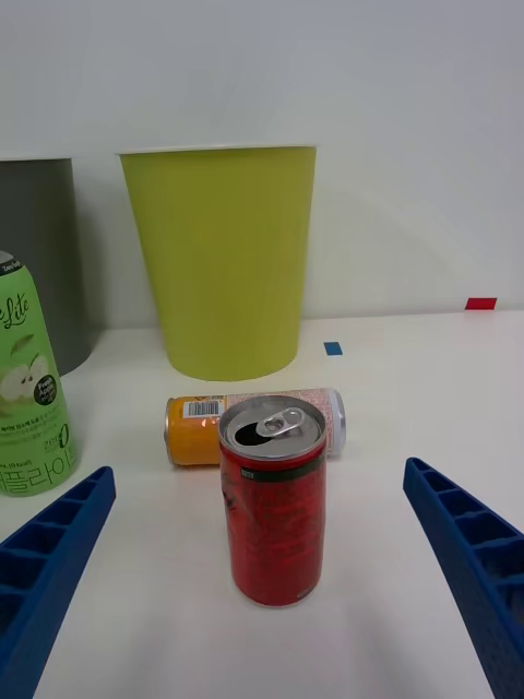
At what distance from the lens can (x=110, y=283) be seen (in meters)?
0.583

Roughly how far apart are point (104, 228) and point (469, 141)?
470 mm

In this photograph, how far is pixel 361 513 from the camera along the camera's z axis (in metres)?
0.287

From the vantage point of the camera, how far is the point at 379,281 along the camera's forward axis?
59.9cm

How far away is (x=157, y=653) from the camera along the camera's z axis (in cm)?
21.0

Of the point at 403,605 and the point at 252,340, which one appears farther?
the point at 252,340

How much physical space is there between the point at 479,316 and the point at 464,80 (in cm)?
29.7

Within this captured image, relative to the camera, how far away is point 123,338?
0.578 m

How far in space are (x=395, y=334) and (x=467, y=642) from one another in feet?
1.277

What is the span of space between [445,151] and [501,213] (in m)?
0.118

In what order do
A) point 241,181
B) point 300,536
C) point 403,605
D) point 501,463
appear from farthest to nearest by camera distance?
1. point 241,181
2. point 501,463
3. point 403,605
4. point 300,536

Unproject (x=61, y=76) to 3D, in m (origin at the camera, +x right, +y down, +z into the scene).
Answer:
(-0.222, -0.305, 0.473)

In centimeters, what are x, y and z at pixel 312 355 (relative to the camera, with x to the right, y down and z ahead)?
(6.2, 0.6, 51.0)

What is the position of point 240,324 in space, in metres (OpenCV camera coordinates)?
(-0.020, -0.026, 0.431)

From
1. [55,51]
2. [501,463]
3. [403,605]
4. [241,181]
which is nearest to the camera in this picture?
[403,605]

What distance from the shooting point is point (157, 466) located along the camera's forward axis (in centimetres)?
33.7

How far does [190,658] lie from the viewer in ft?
0.682

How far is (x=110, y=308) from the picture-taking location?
0.600 metres

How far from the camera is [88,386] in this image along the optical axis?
461 millimetres

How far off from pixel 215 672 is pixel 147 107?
0.530 meters

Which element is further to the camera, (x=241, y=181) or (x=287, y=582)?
(x=241, y=181)

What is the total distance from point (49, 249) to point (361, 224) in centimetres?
37.5
